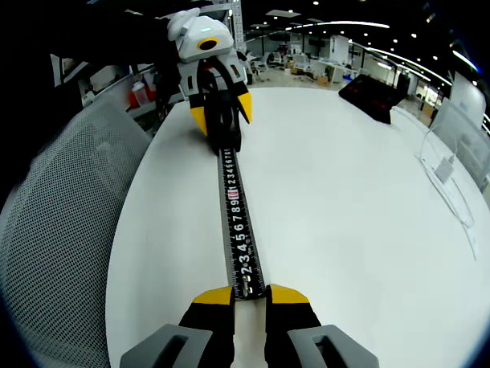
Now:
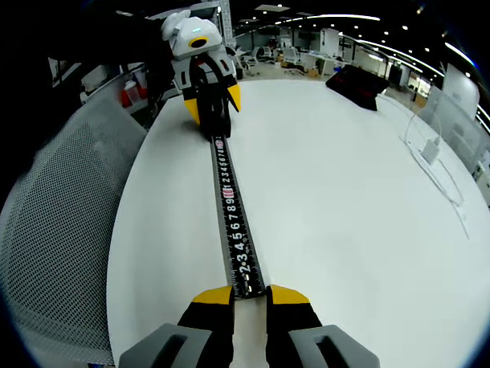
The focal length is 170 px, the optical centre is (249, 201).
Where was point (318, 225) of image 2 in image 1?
[330, 254]
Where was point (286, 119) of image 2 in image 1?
[298, 131]
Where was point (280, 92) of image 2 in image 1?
[292, 101]
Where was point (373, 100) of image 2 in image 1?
[388, 113]
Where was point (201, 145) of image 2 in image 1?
[207, 158]
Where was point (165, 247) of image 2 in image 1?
[166, 270]
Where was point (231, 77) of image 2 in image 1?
[242, 84]
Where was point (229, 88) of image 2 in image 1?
[239, 97]
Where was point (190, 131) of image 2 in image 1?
[197, 142]
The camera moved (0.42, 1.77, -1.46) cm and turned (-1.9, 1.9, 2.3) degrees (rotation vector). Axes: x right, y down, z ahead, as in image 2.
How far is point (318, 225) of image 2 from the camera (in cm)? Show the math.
In image 1: (330, 254)
Lens distortion: too large to triangulate
Depth by eye ≈ 15.9 cm
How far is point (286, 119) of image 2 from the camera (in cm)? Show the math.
In image 1: (298, 131)
Lens distortion: too large to triangulate
Depth by eye ≈ 29.3 cm
